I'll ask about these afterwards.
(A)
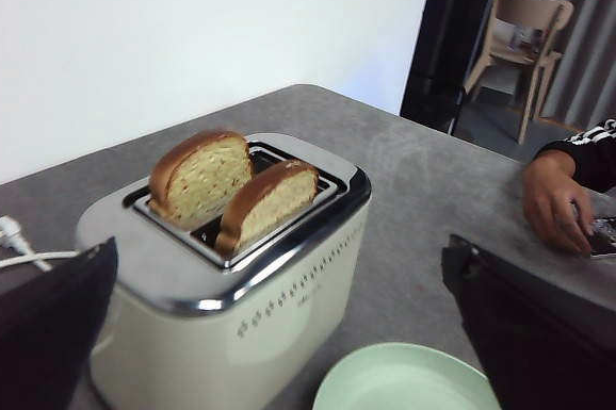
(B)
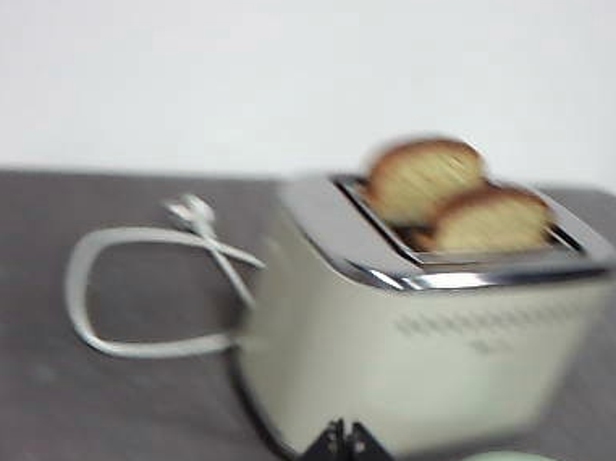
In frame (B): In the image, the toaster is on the right.
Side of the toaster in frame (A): left.
